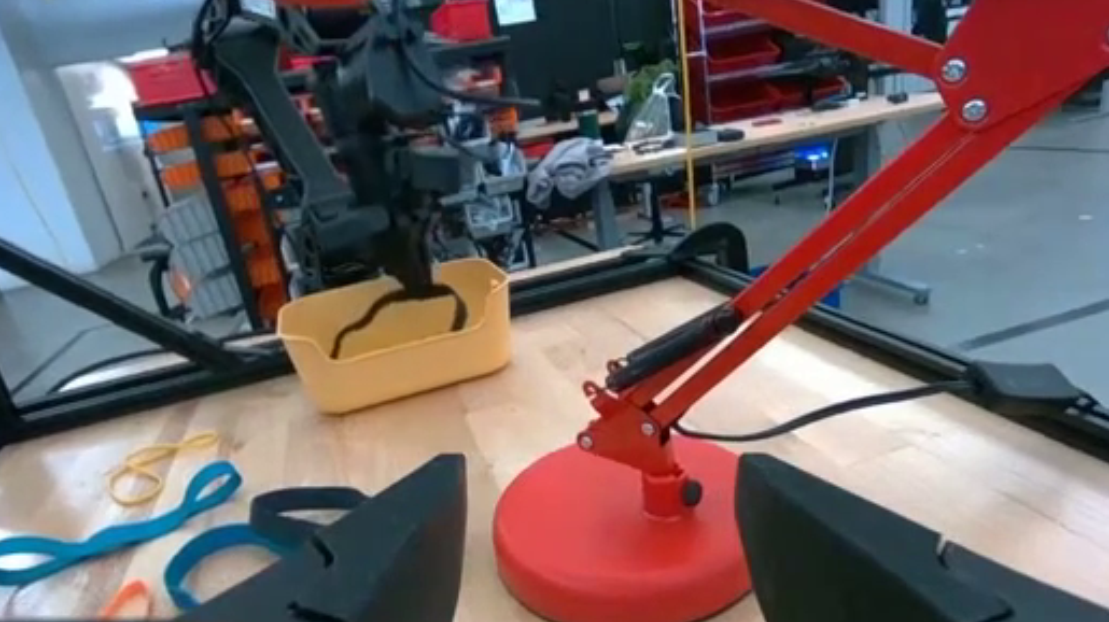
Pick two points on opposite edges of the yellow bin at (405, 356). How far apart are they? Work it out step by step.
True size ≈ 18.2 cm
Edges: (294, 361), (509, 308)
Apparent size = √((509 - 294)² + (361 - 308)²) = 221 px
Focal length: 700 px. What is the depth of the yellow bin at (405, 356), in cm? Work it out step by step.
Depth = focal length × true size / apparent size = 700 × 18.2 / 221 = 57.6 cm
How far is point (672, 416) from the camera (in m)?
0.305
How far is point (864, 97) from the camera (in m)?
3.010
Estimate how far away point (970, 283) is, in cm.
280.0
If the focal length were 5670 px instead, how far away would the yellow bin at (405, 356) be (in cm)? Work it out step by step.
Depth = focal length × true size / apparent size = 5670 × 18.2 / 221 = 466.9 cm
